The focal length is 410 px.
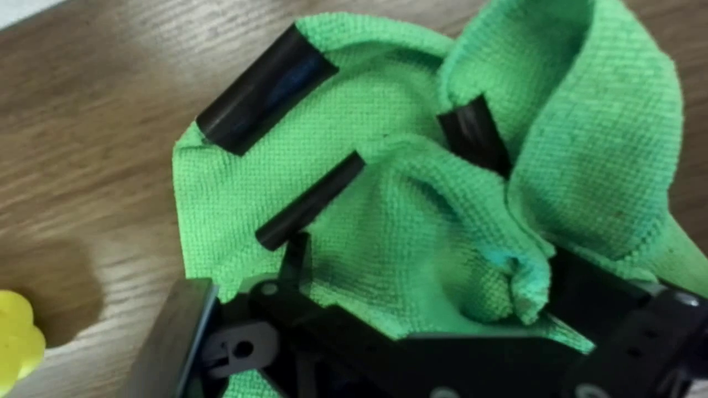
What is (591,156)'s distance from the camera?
0.120m

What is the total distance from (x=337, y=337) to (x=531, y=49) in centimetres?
10.6

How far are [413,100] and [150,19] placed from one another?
98 millimetres

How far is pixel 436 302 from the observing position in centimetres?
14.4

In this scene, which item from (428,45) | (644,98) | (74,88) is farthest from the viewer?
(74,88)

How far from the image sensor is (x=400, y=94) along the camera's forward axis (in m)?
0.144

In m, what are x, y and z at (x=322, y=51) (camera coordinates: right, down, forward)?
(-0.011, -0.049, 0.132)

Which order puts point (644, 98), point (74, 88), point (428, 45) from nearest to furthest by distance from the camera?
point (644, 98) < point (428, 45) < point (74, 88)

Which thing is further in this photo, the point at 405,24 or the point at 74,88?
the point at 74,88

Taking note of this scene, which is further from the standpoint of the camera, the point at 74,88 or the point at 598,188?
the point at 74,88

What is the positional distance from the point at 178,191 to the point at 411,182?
0.087 metres

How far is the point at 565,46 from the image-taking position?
0.123 metres

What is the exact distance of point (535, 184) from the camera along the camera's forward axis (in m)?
0.130

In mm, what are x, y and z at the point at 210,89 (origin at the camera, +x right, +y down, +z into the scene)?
(-54, -41, 150)

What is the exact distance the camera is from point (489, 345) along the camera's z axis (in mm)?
93

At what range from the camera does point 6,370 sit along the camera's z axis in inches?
6.17

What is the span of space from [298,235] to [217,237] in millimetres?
34

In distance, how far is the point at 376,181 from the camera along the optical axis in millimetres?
145

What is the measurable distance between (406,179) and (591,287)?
66 millimetres

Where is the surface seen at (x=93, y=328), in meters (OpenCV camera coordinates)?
(-0.114, 0.056, 0.176)

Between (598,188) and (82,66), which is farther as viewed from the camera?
(82,66)

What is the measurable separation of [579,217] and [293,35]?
107 millimetres

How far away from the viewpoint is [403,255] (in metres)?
0.140
